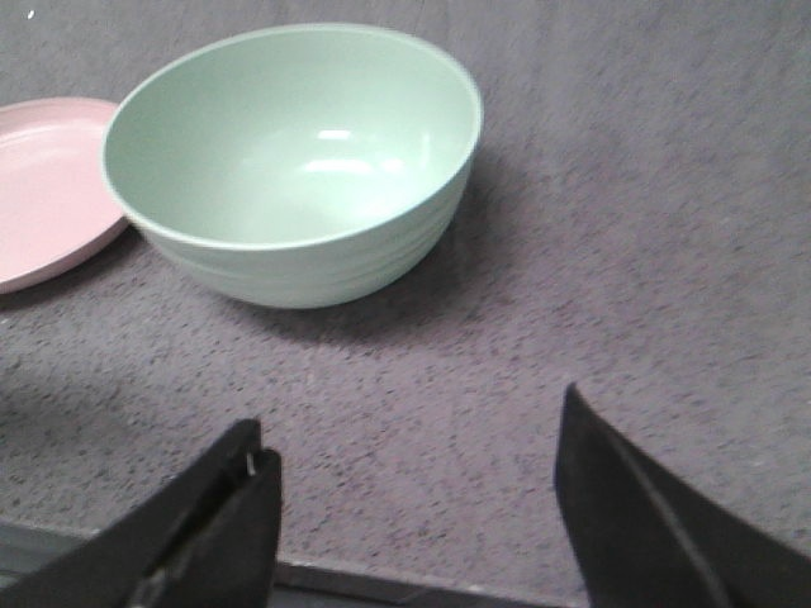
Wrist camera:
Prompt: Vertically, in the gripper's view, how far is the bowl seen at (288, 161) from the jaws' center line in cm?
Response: up by 0.3 cm

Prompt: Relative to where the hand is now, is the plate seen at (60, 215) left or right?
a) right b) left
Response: b

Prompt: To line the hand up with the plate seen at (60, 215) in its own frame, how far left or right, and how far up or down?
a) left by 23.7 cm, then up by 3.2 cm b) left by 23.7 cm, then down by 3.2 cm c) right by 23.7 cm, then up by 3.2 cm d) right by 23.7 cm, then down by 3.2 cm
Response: b

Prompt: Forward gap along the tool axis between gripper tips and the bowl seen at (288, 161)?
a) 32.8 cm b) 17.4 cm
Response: a

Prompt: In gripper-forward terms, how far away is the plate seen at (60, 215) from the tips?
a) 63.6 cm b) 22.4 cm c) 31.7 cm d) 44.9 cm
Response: c

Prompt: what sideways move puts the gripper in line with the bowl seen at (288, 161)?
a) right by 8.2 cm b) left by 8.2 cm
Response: b

